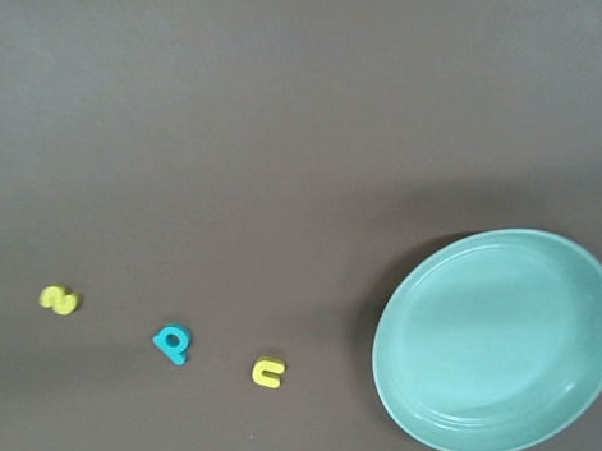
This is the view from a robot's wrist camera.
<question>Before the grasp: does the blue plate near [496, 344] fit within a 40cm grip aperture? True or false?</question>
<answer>true</answer>
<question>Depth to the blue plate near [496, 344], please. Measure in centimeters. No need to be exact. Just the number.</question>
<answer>41</answer>
